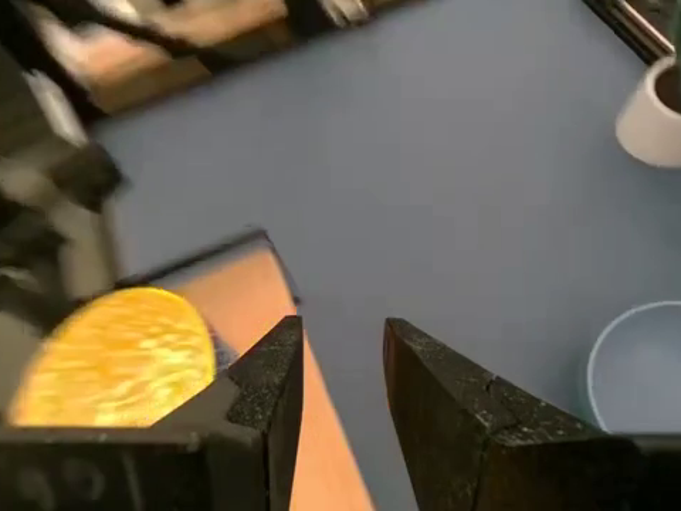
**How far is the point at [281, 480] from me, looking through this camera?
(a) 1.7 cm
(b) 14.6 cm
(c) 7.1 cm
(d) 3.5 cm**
c

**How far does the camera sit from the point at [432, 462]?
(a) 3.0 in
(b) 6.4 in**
a

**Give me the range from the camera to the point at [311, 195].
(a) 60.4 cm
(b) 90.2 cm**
a

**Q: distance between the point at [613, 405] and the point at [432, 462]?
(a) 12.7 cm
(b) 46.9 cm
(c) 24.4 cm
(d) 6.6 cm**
b

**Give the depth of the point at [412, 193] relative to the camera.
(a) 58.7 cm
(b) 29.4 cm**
a

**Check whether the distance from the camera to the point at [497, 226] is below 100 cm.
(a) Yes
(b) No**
a

